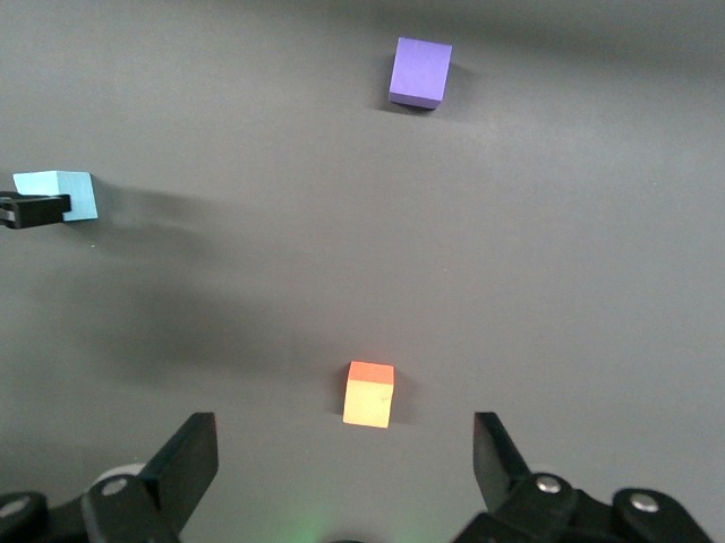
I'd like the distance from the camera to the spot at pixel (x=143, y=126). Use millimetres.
578 millimetres
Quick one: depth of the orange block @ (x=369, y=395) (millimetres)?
575 millimetres
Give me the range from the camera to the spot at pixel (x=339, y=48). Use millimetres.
548 millimetres
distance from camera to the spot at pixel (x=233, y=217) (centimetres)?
59.6 centimetres
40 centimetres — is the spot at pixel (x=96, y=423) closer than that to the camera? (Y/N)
N
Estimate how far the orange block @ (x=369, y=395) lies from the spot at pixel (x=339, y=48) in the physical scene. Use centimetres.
44.6 centimetres
